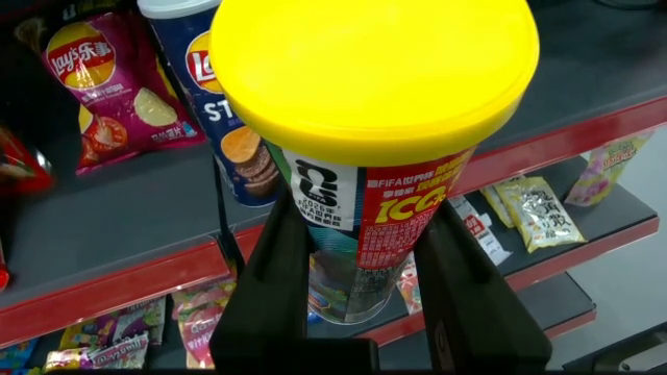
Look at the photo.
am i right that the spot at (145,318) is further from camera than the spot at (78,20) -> Yes
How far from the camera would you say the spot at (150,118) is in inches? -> 16.2 in
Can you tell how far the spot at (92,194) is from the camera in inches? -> 15.9 in
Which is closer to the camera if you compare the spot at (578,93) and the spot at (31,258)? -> The spot at (31,258)
